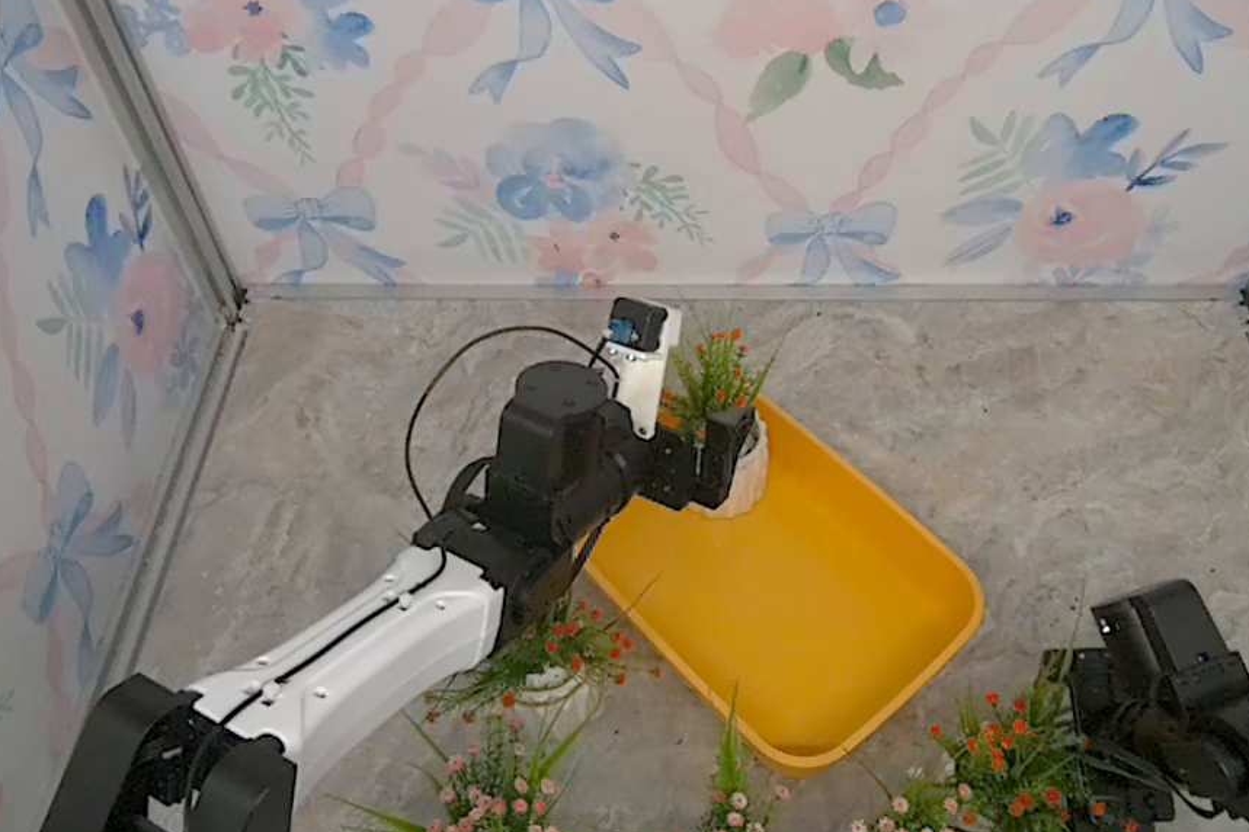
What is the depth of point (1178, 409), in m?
1.132
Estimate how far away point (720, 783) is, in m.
0.750
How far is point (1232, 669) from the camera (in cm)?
64.9
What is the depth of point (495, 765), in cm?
76.5
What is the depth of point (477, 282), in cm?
126.1
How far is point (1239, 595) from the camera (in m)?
0.993
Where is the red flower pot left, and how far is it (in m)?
(547, 682), 0.875 m
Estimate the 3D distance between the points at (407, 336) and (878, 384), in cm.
51.4
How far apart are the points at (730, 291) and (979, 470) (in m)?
0.361
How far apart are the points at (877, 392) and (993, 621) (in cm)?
27.8
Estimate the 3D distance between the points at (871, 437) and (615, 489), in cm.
45.1
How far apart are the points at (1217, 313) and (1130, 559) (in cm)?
36.7
